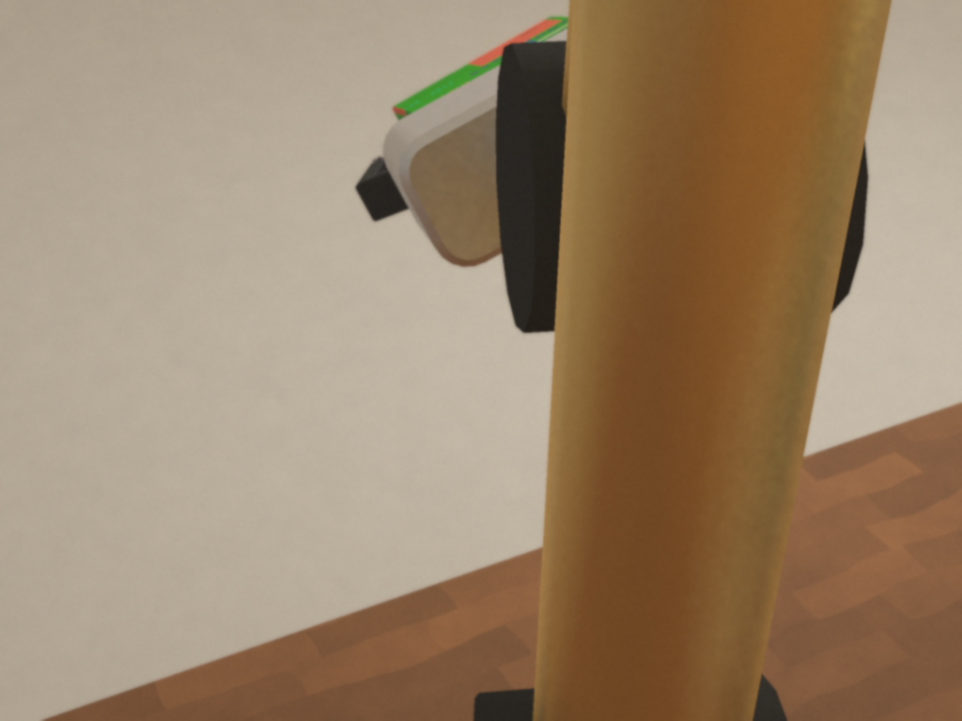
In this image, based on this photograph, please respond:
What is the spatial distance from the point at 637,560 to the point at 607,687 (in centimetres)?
5.2

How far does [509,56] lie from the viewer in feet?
1.49

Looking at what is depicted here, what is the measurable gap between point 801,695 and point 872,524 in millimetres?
141

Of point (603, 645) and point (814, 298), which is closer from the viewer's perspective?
point (814, 298)

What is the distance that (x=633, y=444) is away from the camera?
36.7cm

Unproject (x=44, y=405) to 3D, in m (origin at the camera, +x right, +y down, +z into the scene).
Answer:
(-0.575, 0.059, 2.010)

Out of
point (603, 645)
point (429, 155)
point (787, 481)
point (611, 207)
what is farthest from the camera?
point (429, 155)

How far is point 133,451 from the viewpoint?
1.93 m

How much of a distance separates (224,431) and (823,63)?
5.617ft

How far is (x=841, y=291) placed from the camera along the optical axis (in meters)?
0.45

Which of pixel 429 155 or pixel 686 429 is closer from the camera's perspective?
pixel 686 429

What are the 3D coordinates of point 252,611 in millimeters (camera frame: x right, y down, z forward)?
(-252, 277, 1681)

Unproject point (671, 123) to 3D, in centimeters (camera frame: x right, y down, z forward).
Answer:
(3.9, -4.9, 31.3)

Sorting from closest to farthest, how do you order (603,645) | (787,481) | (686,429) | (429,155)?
1. (686,429)
2. (787,481)
3. (603,645)
4. (429,155)

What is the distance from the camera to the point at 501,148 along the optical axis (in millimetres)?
486

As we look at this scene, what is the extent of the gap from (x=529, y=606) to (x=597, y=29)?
49.7 centimetres

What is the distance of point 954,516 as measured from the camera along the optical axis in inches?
32.88

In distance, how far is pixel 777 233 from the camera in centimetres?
32.7

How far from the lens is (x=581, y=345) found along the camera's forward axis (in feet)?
1.20

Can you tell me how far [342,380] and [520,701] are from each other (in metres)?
1.58

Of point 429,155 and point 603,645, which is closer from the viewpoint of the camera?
point 603,645

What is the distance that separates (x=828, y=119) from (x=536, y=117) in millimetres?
123

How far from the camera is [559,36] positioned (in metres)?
0.61
